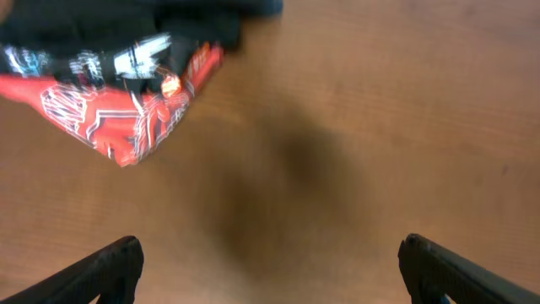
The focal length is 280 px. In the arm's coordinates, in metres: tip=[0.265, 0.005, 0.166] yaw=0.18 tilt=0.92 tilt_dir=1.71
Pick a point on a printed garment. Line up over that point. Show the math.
Printed garment: at (121, 121)
Where the gripper would land: (259, 273)
Gap right in the image ≈ -0.151 m
Gap up in the image ≈ 0.144 m
Image right, in the arm's axes = (cos(yaw), sin(yaw)) = (cos(0.18), sin(0.18)) = (0.984, 0.179)
Image up, in the arm's axes = (-sin(yaw), cos(yaw)) = (-0.179, 0.984)
Move = gap right × image right + gap up × image up = -0.151 × (0.984, 0.179) + 0.144 × (-0.179, 0.984) = (-0.174, 0.115) m
New position = tip + move = (0.265, 0.005) + (-0.174, 0.115) = (0.091, 0.120) m
Length of the move = √((-0.174)² + 0.115²) = 0.209 m
Already lined up (within 0.02 m)? 0.209 ≥ 0.02, so no
